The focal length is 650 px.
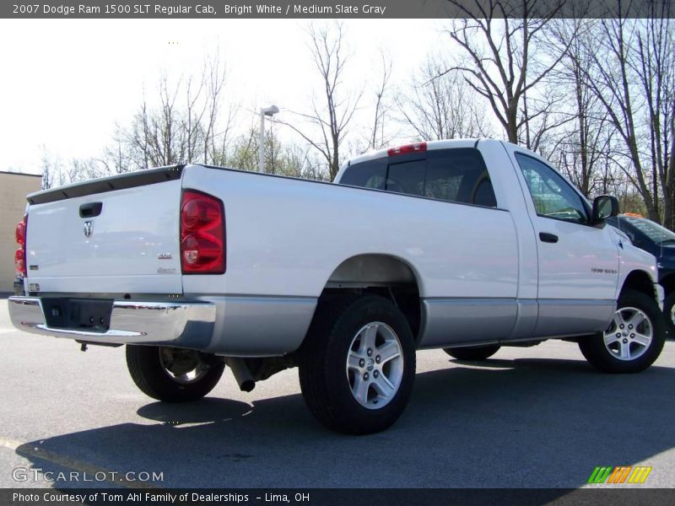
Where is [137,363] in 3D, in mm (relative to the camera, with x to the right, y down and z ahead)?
(-1576, 873, 5074)

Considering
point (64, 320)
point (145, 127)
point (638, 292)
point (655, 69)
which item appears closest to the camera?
point (64, 320)

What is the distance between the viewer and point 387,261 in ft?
15.1

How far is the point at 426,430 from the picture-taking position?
441 centimetres

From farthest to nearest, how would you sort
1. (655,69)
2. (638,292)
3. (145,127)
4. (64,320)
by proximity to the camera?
(145,127) > (655,69) > (638,292) > (64,320)

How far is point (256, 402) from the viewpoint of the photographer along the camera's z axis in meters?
5.38

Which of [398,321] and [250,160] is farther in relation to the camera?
[250,160]

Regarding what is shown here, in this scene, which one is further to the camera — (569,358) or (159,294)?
(569,358)

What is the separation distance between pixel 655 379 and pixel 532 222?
7.52 ft

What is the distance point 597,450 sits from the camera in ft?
13.0

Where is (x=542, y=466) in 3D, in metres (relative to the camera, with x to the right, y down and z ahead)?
(1.15, 1.21, 3.64)

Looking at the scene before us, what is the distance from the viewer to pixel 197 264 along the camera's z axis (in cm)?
350

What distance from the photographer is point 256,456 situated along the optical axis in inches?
150

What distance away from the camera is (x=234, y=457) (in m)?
3.79

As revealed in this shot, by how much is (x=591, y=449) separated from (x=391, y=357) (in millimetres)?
1366

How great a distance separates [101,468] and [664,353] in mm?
7326

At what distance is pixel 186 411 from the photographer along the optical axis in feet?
16.6

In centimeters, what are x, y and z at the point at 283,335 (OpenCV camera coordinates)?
(-31, 48, 379)

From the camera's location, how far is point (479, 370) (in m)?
7.12

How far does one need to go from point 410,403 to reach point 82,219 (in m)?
2.91

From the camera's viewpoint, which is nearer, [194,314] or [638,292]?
[194,314]

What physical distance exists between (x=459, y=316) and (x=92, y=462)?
268 cm

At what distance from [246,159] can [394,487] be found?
24634 millimetres
